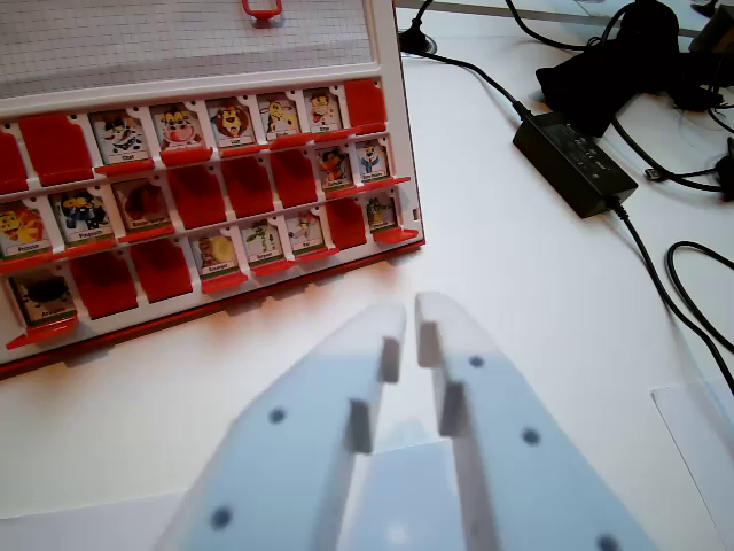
| farther one between point [75, 256] and point [263, 307] | Point [263, 307]. |
| camera-to-point [250, 369] distance | 25.6 centimetres. |
| depth at the black power brick | 38.7 centimetres. |
| plain white tabletop (x, y) | [539, 287] |
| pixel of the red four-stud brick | Can't see any red four-stud brick. |
| can see the red flap-board game | True. |
